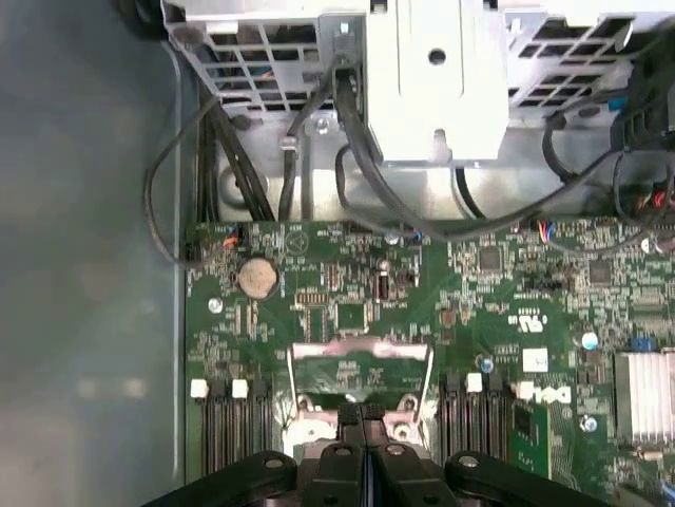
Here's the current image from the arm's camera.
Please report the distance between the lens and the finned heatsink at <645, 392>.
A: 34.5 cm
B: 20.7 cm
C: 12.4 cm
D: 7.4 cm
B
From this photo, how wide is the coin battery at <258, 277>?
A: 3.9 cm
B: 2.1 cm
B
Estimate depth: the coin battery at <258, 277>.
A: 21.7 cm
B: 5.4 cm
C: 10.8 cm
A
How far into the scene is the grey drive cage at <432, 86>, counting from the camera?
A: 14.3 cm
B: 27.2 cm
A
